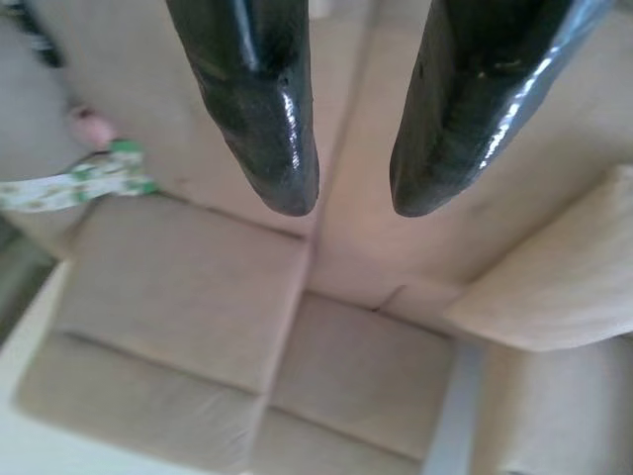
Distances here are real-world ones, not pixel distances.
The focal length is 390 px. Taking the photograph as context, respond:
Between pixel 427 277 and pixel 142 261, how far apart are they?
2.366ft

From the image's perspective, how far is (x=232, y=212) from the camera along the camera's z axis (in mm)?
1019

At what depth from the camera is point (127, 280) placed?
98.8 centimetres

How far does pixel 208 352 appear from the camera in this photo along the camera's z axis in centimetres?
96.7

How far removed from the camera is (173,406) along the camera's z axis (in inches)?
36.96

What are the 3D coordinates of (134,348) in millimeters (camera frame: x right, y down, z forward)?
(-451, 255, 968)

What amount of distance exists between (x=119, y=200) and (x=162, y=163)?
0.199m

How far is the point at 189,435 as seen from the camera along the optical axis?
92.4 centimetres

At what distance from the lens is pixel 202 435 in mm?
926

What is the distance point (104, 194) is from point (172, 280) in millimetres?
290

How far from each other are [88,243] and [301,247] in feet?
1.771

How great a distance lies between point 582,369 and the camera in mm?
973

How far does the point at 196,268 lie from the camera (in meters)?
0.996

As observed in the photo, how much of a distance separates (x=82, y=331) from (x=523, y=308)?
1.032 meters

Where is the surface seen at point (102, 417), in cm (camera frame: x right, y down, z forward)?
(-50.5, 40.2, 92.3)

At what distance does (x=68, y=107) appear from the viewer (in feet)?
2.787

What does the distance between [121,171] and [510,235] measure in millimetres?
910

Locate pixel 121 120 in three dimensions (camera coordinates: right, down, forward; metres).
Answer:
(-0.422, -0.266, 0.846)
